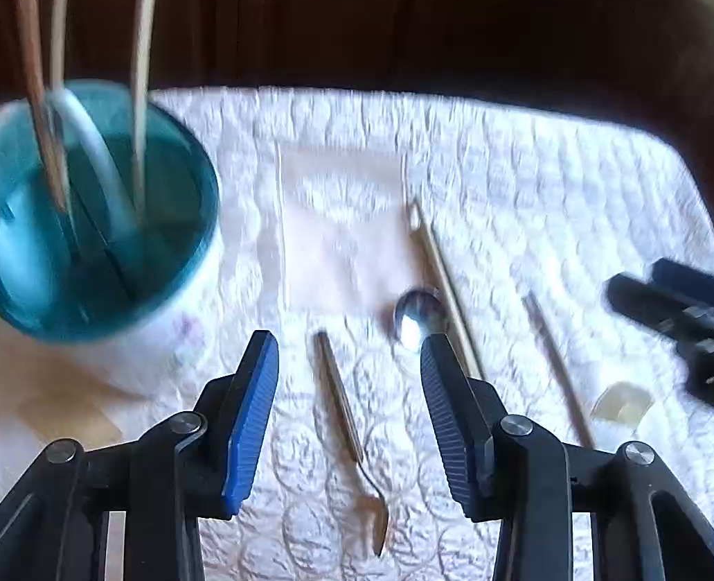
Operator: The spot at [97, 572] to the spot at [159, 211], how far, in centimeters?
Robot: Roughly 17.8 centimeters.
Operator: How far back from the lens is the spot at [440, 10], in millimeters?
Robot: Its depth is about 749 millimeters.
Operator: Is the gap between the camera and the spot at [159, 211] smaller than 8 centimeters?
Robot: nope
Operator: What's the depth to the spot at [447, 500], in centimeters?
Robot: Roughly 23.7 centimeters.
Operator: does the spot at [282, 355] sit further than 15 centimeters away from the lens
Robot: yep
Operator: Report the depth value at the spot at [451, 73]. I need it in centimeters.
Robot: Estimated at 90.8 centimeters.
